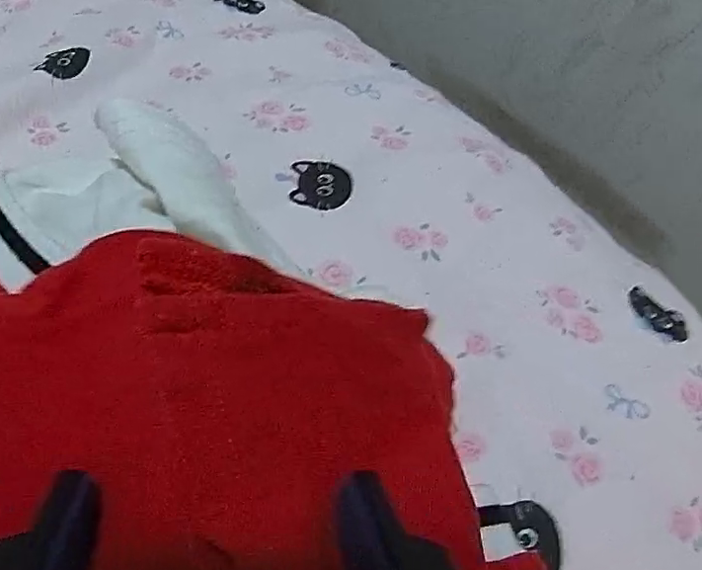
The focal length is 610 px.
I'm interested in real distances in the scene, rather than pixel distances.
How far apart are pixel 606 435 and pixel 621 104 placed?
846mm

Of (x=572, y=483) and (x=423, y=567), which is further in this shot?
(x=572, y=483)

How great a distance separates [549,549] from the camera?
0.554 ft

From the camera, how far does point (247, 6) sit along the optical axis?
37.1 cm

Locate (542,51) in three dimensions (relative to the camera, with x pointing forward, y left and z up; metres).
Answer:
(0.952, -0.342, 0.393)

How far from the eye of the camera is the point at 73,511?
91 mm

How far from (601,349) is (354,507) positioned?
16.1 centimetres

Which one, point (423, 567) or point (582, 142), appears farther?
point (582, 142)

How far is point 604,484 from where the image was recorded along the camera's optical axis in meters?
0.188

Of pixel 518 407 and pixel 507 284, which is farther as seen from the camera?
pixel 507 284

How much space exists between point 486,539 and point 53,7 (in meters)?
0.377

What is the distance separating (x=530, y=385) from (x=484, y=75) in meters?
0.962

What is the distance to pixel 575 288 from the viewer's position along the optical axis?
249mm

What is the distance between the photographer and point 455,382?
0.207 meters

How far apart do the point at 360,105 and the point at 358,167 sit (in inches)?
2.20

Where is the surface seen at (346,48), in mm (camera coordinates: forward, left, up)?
(357, -2, 145)

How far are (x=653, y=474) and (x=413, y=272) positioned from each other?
0.397ft

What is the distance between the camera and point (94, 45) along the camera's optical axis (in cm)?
30.0

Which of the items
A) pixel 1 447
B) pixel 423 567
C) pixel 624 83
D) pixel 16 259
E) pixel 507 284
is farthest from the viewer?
pixel 624 83

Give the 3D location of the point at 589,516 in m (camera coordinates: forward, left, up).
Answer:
(0.179, -0.082, -0.072)

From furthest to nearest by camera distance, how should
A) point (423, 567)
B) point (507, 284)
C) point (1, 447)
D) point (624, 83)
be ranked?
point (624, 83) → point (507, 284) → point (1, 447) → point (423, 567)

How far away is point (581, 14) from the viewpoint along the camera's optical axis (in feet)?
2.863

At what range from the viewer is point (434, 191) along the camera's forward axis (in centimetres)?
27.7
